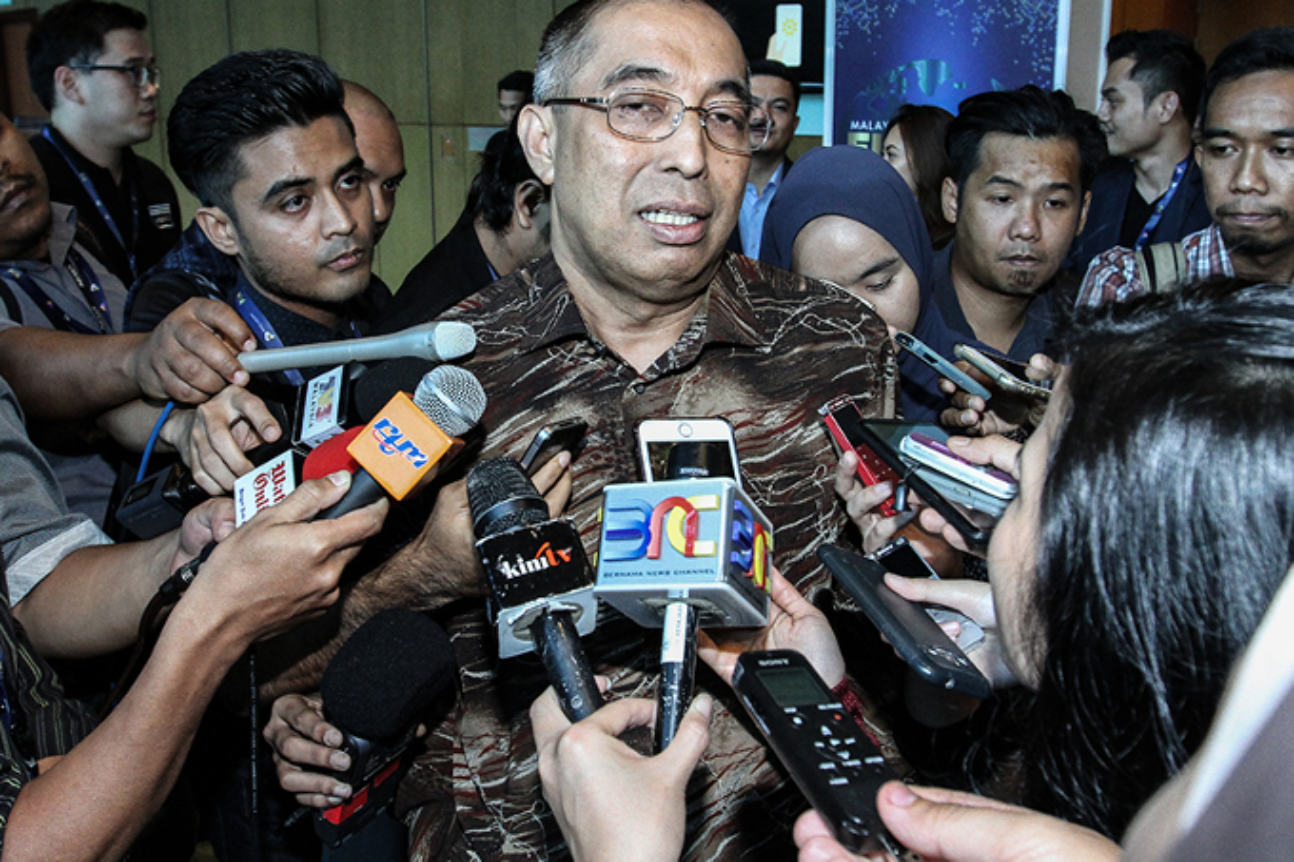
Query: Compared with the eyeglasses at x=670, y=117, is the lanyard at x=103, y=204 closer to the camera?
Result: no
Query: Compared with the surface at x=1209, y=467, is the microphone at x=684, y=571 closer to the camera?
Result: no
Query: Compared with the surface at x=160, y=366, is the surface at x=139, y=741 closer to the camera?
Result: yes
Query: Compared with the black microphone at x=535, y=579, is the surface at x=665, y=254 closer to the camera?
Result: no
